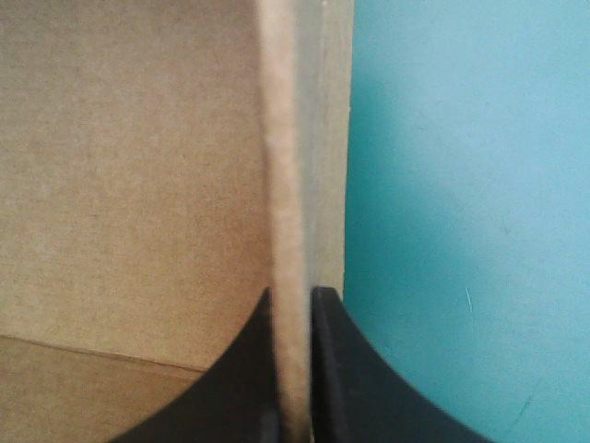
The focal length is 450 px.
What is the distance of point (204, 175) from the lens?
172 mm

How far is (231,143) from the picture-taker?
0.549ft

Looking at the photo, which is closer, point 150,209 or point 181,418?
point 181,418

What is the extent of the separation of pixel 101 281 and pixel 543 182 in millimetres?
203

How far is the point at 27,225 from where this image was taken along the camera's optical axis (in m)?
0.191

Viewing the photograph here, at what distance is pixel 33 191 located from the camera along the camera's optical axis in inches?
7.36

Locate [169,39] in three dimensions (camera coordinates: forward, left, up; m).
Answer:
(0.165, 0.045, 0.058)

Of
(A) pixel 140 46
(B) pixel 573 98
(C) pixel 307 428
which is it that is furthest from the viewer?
(B) pixel 573 98

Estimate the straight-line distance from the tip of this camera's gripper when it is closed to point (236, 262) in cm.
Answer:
5.8

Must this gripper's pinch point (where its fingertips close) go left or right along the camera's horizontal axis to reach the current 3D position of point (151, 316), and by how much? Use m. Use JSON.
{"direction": "left", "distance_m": 0.059}

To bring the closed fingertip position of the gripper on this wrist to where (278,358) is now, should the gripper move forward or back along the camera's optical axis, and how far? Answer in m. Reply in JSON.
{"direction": "back", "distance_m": 0.037}

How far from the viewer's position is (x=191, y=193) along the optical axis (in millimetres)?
174

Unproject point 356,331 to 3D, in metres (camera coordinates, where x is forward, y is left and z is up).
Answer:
(0.095, -0.013, -0.027)

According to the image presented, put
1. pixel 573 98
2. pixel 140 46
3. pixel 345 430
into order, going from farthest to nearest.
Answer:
pixel 573 98 → pixel 140 46 → pixel 345 430

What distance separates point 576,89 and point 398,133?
0.268ft

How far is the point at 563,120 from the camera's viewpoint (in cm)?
21.4

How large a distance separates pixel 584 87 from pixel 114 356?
239mm

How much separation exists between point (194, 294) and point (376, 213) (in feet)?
0.345

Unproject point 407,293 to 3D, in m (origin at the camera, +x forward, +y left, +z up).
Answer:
(0.234, -0.058, -0.048)

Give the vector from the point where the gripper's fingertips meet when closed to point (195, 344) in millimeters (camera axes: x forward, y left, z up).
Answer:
(61, 41, -26)

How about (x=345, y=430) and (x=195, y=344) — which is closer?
(x=345, y=430)

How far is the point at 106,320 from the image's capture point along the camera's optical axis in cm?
18.9

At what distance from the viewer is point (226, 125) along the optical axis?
16.6 centimetres

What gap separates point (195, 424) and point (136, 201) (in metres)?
0.129

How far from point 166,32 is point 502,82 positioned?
6.17 inches

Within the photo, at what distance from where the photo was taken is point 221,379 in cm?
7.6

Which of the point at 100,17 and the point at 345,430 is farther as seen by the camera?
the point at 100,17
